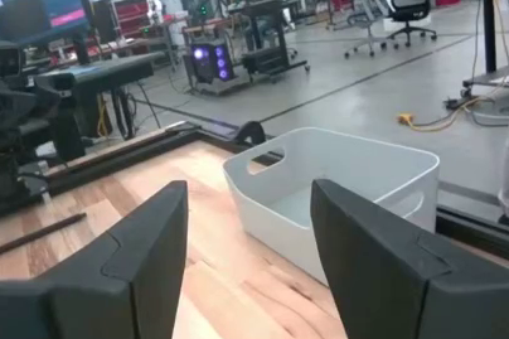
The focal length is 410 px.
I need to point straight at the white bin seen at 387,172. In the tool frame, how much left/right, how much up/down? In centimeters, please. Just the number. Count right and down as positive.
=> [17.1, 13.9]
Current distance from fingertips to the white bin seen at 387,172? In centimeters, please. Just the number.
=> 35.6
